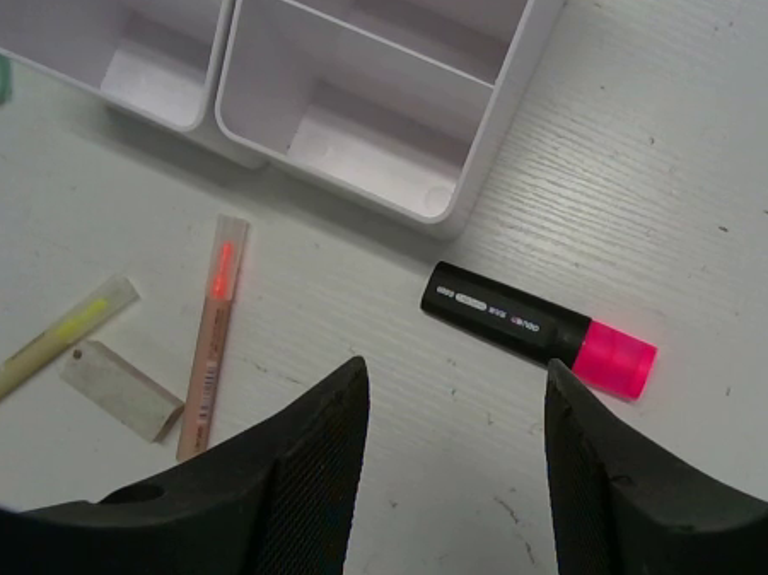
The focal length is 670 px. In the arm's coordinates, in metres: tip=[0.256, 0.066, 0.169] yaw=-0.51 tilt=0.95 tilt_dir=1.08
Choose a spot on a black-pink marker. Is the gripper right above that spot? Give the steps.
Black-pink marker: pixel (536, 330)
Where the gripper would land: (482, 356)
Offset right in the picture ≈ 0.024 m
Offset up in the picture ≈ 0.012 m
Picture right, in the arm's axes = (cos(yaw), sin(yaw)) = (cos(-0.51), sin(-0.51)) = (0.873, -0.488)
Picture up, in the arm's axes = (-sin(yaw), cos(yaw)) = (0.488, 0.873)
Move = offset right × picture right + offset up × picture up = 0.024 × (0.873, -0.488) + 0.012 × (0.488, 0.873) = (0.027, -0.001) m
New position = tip + move = (0.256, 0.066) + (0.027, -0.001) = (0.283, 0.065) m
Distance to move = √(0.027² + (-0.001)²) = 0.027 m
Lined up (within 0.02 m)? 0.027 ≥ 0.02, so no
